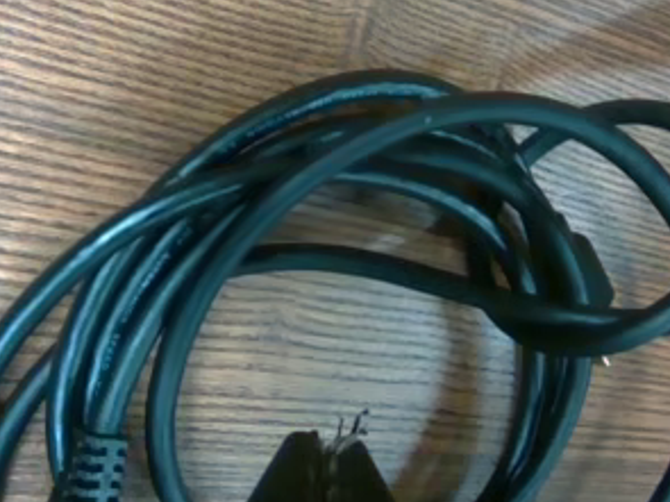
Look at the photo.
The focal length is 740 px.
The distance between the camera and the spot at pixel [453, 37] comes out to 16.1 centimetres.
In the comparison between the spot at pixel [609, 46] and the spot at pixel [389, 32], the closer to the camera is the spot at pixel [389, 32].
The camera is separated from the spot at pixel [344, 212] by 15.8 centimetres.
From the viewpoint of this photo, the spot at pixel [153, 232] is 12.5 centimetres away.
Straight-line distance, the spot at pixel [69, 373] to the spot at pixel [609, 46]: 14.4 centimetres.
